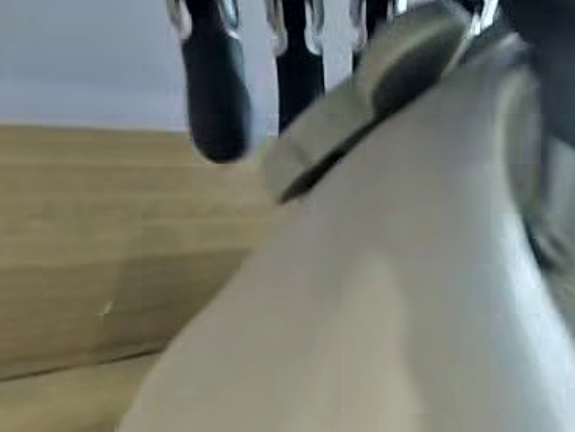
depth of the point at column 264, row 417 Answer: About 77 millimetres
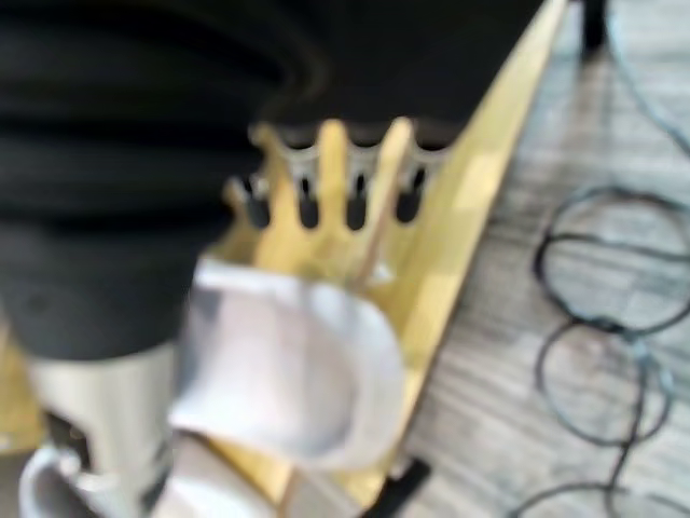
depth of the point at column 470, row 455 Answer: About 405 millimetres
